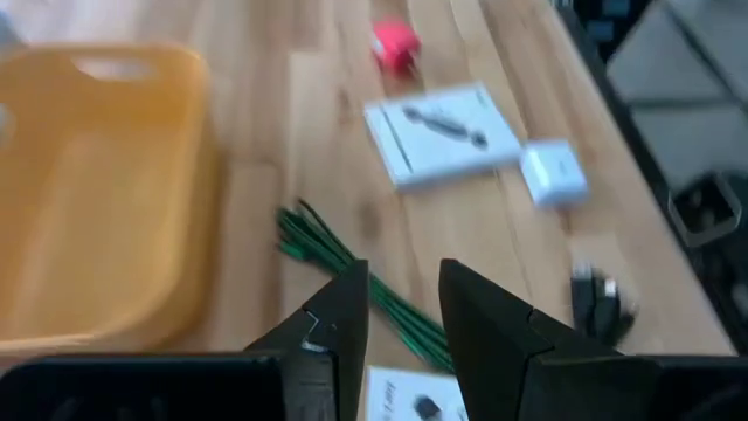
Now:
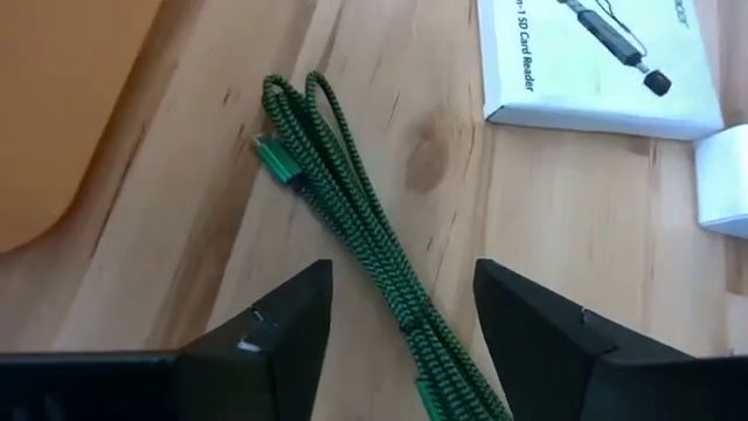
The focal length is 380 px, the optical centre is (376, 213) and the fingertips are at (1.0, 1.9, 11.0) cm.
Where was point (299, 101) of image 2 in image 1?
[297, 217]
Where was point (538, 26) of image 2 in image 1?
[404, 135]
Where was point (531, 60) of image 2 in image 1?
[406, 154]
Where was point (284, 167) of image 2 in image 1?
[297, 251]
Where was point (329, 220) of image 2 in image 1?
[330, 270]
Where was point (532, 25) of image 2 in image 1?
[401, 136]
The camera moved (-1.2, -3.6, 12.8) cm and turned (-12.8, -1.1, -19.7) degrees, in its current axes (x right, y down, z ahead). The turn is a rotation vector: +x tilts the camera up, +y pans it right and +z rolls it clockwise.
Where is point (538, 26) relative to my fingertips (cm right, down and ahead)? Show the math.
Same point in image 1: (404, 135)
Lens distortion: small
Corrected for the turn = (404, 135) rotated by (12.8, 1.1, 19.7) degrees = (455, 59)
Disparity in x = 455 - 538 = -83 px
Pixels from centre = 455 - 376 = 79 px
Depth = (focal length * move right - pixels from centre * move ahead) / disparity = (380 * (-1.2) - 79 * 12.8) / (-83) = (-456 - 1011.2) / (-83) = -1467.2 / (-83) = 17.7 cm
Right of the camera = (x - centre x) * depth / focal length = (538 - 376) * 17.7 / 380 = 7.5 cm
Down from the camera = (y - centre y) * depth / focal length = (26 - 213) * 17.7 / 380 = -8.7 cm
From the fingertips = (right, down, depth) - fingertips = (7.5, -8.7, 17.7) - (1.0, 1.9, 11.0) = (6.5, -10.6, 6.7) cm
Would closing now pinch that exact spot? no
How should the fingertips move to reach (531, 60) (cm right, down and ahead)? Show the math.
Same point in image 1: (406, 154)
Lens distortion: small
Corrected for the turn = (406, 154) rotated by (12.8, 1.1, 19.7) degrees = (450, 80)
Disparity in x = 450 - 531 = -81 px
Pixels from centre = 450 - 376 = 74 px
Depth = (focal length * move right - pixels from centre * move ahead) / disparity = (380 * (-1.2) - 74 * 12.8) / (-81) = (-456 - 947.2) / (-81) = -1403.2 / (-81) = 17.3 cm
Right of the camera = (x - centre x) * depth / focal length = (531 - 376) * 17.3 / 380 = 7.1 cm
Down from the camera = (y - centre y) * depth / focal length = (60 - 213) * 17.3 / 380 = -7.0 cm
From the fingertips = (right, down, depth) - fingertips = (7.1, -7.0, 17.3) - (1.0, 1.9, 11.0) = (6.1, -8.9, 6.3) cm
Would closing now pinch that exact spot? no
